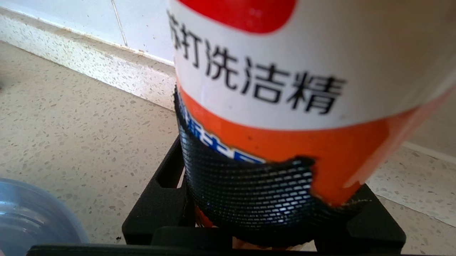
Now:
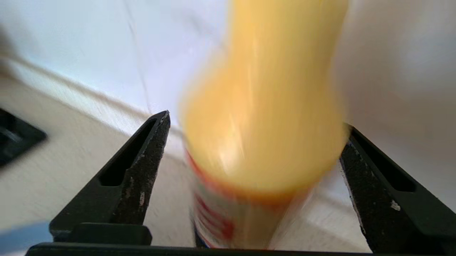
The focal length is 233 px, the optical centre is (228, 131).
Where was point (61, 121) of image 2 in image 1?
[19, 67]
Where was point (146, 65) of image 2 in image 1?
out of view
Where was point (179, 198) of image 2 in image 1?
[165, 150]
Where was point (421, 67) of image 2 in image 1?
out of view
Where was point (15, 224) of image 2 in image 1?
out of view
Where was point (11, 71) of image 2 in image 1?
out of view
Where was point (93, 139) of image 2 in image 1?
[57, 85]
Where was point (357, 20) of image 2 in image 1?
out of view
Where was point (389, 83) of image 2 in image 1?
out of view
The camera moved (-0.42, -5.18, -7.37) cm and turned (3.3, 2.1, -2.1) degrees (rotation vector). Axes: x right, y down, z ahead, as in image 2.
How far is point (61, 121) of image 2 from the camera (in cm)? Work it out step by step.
Match in image 1: (19, 67)
Lens distortion: small
Corrected for the turn = (19, 67) rotated by (-3.3, -2.1, 2.1) degrees = (9, 71)
Disparity in x = 9 - 61 = -52 px
Pixels from centre = 9 - 228 = -219 px
Depth = (focal length * move right - pixels from centre * move ahead) / disparity = (233 * (-0.42) - (-219) * (-7.37)) / (-52) = (-97.86 - 1614.03) / (-52) = -1711.89 / (-52) = 32.9 cm
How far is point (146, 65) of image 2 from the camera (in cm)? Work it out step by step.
Match in image 1: out of view, so can't triangulate
Depth: about 25.6 cm
